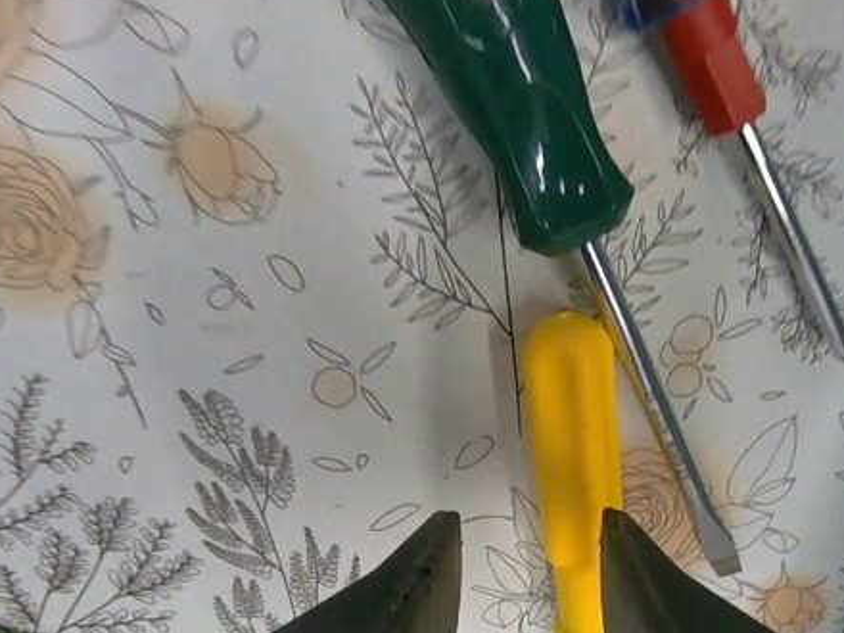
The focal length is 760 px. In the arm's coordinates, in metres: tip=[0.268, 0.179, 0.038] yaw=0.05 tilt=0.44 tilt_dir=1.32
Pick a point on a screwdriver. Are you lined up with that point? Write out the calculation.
Screwdriver: at (486, 23)
Spot straight below the gripper: (514, 462)
Offset right in the image ≈ -0.005 m
Offset up in the image ≈ 0.087 m
Image right, in the arm's axes = (cos(yaw), sin(yaw)) = (cos(0.05), sin(0.05)) = (0.999, 0.050)
Image up, in the arm's axes = (-sin(yaw), cos(yaw)) = (-0.050, 0.999)
Move = offset right · image right + offset up · image up = -0.005 · (0.999, 0.050) + 0.087 · (-0.050, 0.999) = (-0.009, 0.087) m
New position = tip + move = (0.268, 0.179) + (-0.009, 0.087) = (0.259, 0.266) m
Length of the move = √((-0.009)² + 0.087²) = 0.087 m
Lined up (within 0.02 m)? 0.087 ≥ 0.02, so no
